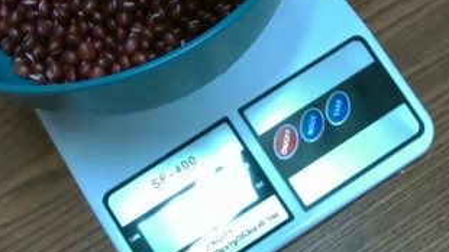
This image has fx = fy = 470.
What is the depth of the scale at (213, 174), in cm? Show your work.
True span ≈ 15.2 cm
Edges: (98, 219), (379, 43)
Span in pixels = √((379 − 98)² + (219 − 43)²) = 332 px
Depth = focal length × true span / span in pixels = 470 × 15.2 / 332 = 21.5 cm
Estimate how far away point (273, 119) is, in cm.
21.5
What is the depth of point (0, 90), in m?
0.134
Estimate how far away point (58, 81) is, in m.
0.189
